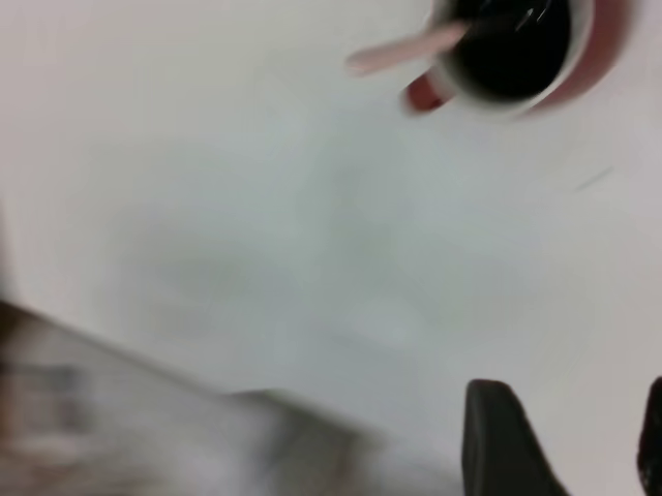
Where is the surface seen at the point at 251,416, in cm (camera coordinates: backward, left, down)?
(-62.3, 7.3, 16.2)

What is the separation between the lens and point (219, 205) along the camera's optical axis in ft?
1.90

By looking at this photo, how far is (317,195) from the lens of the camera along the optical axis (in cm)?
51.6

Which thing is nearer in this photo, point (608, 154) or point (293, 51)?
point (608, 154)

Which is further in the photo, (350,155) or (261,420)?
(261,420)

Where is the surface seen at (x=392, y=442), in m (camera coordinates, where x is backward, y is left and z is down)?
(-0.546, -0.058, 0.164)

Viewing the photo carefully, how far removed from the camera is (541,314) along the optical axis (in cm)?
44.0

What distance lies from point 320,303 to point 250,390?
14.1cm

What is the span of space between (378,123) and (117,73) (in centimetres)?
28.4

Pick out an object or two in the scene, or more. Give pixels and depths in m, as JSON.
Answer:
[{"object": "cup", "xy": [609, 47], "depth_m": 0.361}]

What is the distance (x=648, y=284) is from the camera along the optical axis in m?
0.40

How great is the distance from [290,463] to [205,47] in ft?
1.29

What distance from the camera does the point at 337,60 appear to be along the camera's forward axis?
0.47 meters

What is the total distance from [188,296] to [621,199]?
415 mm

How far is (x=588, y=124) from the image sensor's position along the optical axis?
384 mm

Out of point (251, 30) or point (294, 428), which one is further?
point (294, 428)

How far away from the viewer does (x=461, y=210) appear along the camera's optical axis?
0.45 meters

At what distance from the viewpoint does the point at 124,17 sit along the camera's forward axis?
575 millimetres
